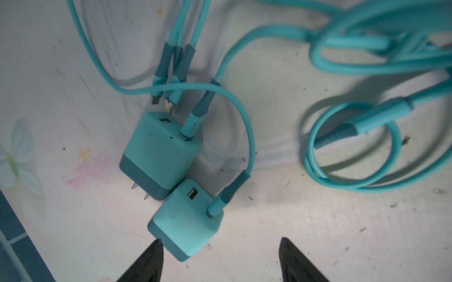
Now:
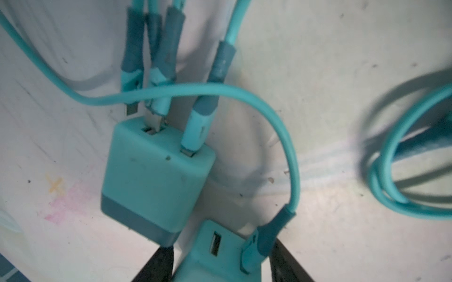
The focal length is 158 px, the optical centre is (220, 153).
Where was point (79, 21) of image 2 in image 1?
[132, 42]
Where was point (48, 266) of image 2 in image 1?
[56, 229]
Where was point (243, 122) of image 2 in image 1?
[226, 116]
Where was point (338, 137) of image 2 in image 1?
[286, 131]
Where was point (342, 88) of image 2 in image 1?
[287, 100]
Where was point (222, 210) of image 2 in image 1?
[207, 182]
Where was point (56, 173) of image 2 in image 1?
[88, 143]
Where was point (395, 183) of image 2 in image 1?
[322, 167]
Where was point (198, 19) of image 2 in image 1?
[204, 50]
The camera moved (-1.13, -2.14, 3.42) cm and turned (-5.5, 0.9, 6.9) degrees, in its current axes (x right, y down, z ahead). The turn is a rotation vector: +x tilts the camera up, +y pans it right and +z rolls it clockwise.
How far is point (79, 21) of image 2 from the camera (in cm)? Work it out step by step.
Match in image 1: (132, 42)
Lens distortion: small, but non-square pixels can throw off triangulation
Depth ≈ 7.2 cm
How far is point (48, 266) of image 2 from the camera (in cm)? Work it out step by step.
Match in image 1: (56, 229)
Lens distortion: small, but non-square pixels can throw off triangulation
Depth ≈ 18.0 cm
